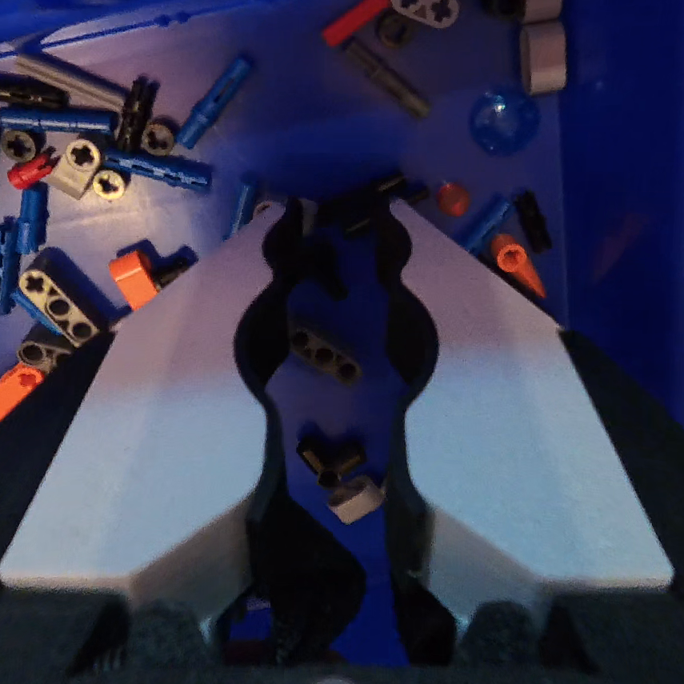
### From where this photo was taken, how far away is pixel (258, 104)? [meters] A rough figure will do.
About 0.14 m from the camera.

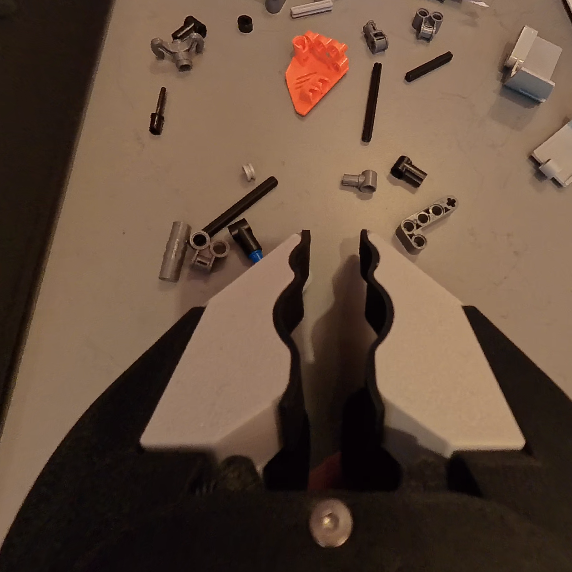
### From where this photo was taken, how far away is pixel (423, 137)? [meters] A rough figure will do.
About 0.17 m from the camera.

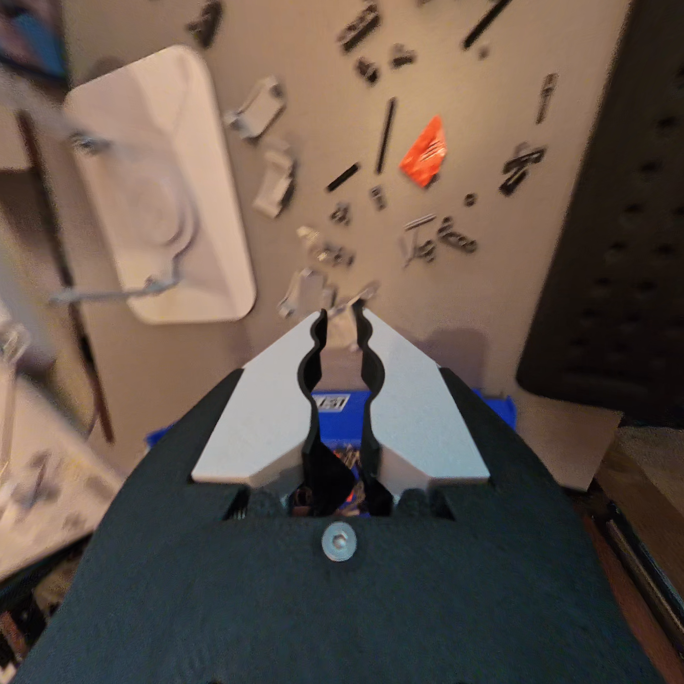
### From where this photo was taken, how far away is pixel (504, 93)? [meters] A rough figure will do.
About 0.19 m from the camera.

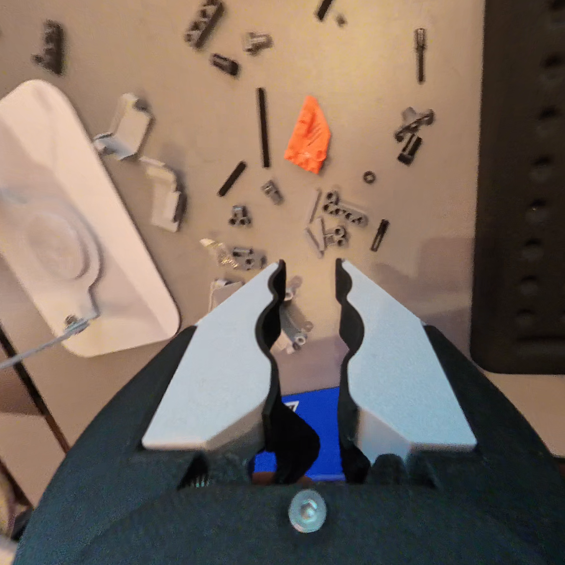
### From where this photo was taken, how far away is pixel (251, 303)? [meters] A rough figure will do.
About 0.11 m from the camera.

